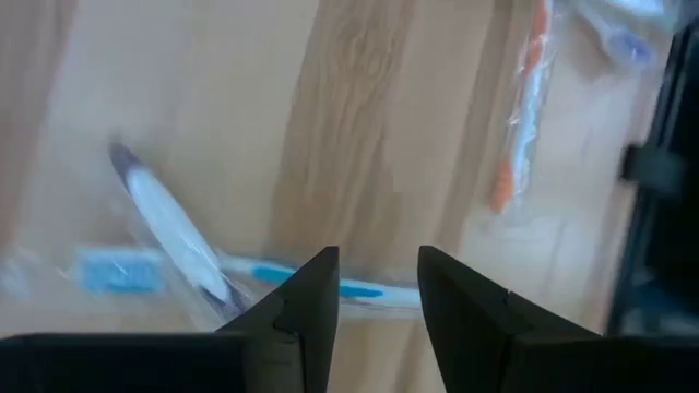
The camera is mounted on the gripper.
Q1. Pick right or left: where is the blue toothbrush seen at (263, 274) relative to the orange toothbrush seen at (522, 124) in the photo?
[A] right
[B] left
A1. [B] left

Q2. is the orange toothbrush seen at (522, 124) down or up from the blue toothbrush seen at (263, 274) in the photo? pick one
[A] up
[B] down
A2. [A] up

